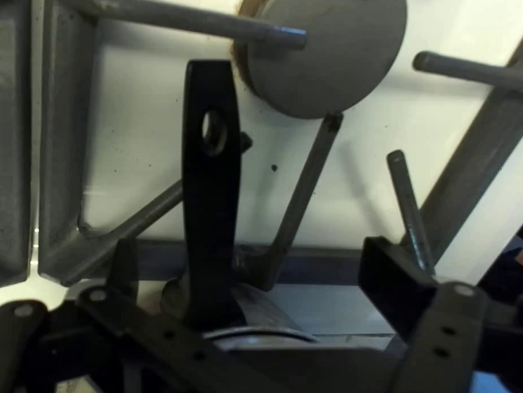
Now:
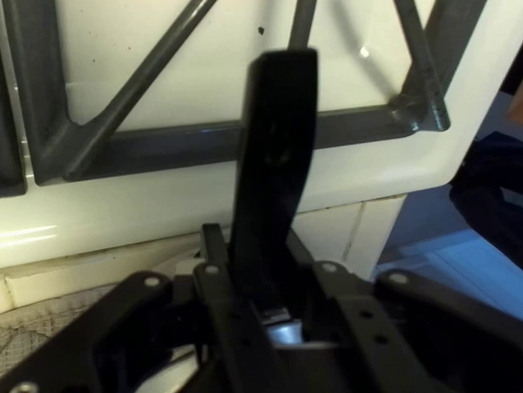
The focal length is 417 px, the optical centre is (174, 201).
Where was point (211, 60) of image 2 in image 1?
hidden
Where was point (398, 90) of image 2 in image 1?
[397, 241]
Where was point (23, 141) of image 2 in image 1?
[35, 234]
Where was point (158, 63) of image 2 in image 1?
[164, 206]
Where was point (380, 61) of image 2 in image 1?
[381, 210]
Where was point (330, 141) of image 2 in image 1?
[321, 280]
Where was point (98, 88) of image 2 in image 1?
[115, 196]
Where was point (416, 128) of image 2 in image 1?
hidden
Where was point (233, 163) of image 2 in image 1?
hidden
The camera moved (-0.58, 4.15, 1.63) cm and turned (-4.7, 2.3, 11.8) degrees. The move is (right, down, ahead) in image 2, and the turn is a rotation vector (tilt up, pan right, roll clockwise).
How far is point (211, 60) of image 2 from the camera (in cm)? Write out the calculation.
Match in image 1: hidden, so can't triangulate
Estimated depth ≈ 21.3 cm
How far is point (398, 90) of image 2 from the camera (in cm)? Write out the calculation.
Match in image 1: (397, 241)
Lens distortion: small
Corrected for the turn = (397, 241) rotated by (4.7, -2.3, -11.8) degrees = (376, 163)
Parallax in y = 163 - 90 = 73 px
Pixels from centre = 163 - 201 = -38 px
Depth = (focal length * move down - pixels from centre * move ahead) / parallax = (417 * 4.15 - (-38) * 1.63) / 73 = (1730.55 - (-61.94)) / 73 = 1792.49 / 73 = 24.6 cm
